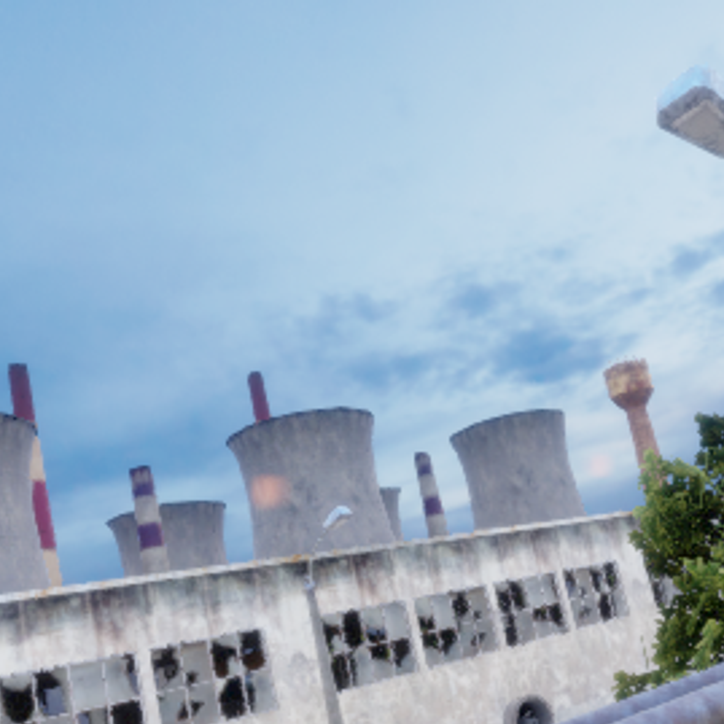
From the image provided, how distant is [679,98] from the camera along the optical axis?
6473 millimetres

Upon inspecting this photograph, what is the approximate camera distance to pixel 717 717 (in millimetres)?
8671

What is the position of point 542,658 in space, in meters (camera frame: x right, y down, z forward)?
(7.35, 12.14, 32.88)

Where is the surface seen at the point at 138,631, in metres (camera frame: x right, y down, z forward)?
(-6.38, 8.04, 25.07)

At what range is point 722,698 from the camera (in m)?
8.91

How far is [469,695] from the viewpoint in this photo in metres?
30.3

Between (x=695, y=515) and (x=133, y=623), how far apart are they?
17118 mm

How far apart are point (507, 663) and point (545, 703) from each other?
211 centimetres

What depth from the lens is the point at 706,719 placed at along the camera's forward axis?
337 inches

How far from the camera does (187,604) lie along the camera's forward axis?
26.1 meters

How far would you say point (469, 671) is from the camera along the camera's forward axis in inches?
1210

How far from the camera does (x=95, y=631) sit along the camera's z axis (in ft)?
80.2

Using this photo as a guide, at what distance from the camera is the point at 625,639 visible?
35.9 metres

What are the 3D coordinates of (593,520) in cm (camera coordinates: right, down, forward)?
(1054, 739, 3728)
